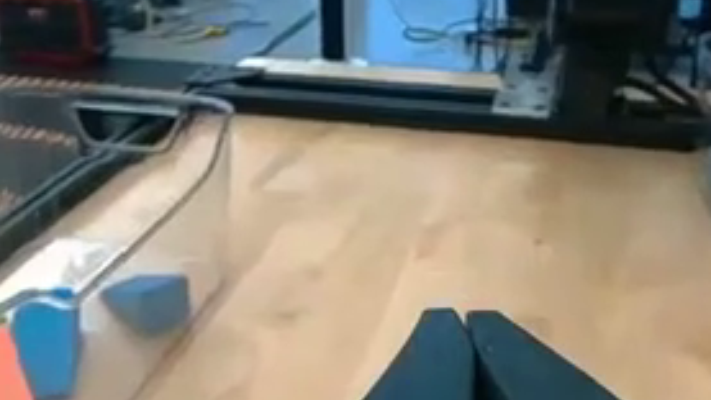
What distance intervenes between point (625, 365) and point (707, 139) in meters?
0.308

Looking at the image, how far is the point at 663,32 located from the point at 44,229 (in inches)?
19.67

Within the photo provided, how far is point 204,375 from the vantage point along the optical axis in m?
0.434

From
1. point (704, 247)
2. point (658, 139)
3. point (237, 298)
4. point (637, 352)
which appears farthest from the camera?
point (658, 139)

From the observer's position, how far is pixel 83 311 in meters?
0.420

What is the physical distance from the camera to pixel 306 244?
22.09 inches

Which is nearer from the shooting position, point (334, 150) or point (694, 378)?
point (694, 378)

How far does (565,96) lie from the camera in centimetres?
71.9

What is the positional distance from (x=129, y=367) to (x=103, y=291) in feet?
0.177

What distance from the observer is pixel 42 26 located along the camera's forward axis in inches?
160.61

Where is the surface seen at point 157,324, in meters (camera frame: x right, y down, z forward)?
(-0.107, 0.068, 0.454)

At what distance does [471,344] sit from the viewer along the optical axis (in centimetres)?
9.4

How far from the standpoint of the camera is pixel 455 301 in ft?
1.620

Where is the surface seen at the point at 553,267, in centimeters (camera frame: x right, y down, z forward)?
(12.7, 4.4, 53.0)

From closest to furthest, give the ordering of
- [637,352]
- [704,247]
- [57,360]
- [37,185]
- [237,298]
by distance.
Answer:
[57,360]
[637,352]
[237,298]
[704,247]
[37,185]

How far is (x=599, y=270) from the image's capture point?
1.725ft

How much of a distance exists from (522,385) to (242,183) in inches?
23.00

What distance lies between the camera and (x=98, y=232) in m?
0.586

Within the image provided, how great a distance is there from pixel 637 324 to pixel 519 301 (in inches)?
2.69

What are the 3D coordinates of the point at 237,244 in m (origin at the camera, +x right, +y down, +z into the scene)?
(-0.079, 0.031, 0.564)

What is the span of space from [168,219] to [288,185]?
0.758 ft

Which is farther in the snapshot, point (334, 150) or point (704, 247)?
point (334, 150)

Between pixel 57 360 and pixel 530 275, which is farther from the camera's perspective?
pixel 530 275
